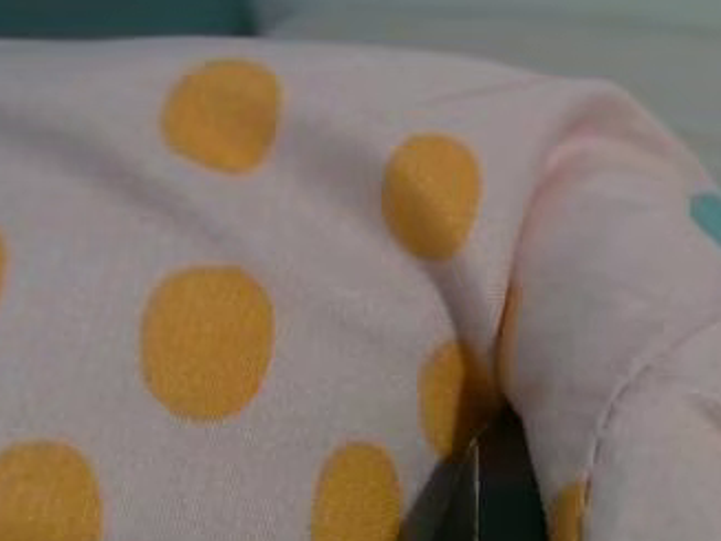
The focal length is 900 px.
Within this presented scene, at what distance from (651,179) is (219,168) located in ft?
0.171

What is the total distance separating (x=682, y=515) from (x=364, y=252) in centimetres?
4.7

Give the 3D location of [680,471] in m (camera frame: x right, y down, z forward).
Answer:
(0.025, 0.016, 0.067)

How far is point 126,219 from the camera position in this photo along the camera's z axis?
91 mm

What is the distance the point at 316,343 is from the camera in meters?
0.091

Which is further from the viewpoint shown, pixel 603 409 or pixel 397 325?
pixel 397 325

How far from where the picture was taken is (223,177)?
9.7 centimetres

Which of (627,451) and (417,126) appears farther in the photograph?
(417,126)

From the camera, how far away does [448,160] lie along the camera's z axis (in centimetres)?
10.2

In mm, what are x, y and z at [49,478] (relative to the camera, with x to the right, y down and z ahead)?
(-25, 17, 75)

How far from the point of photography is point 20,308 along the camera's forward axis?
0.271 ft

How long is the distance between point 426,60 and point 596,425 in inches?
2.10

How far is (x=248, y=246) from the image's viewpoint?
0.093 m

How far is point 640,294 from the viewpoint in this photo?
8.6 cm

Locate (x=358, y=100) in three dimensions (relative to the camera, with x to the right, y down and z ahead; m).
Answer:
(0.000, -0.019, 0.102)

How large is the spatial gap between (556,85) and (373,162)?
28 millimetres

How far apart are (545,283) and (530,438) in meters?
0.019

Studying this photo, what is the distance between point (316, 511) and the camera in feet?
0.269

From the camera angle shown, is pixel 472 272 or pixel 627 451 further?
pixel 472 272

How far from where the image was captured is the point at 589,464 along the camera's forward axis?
0.232 feet
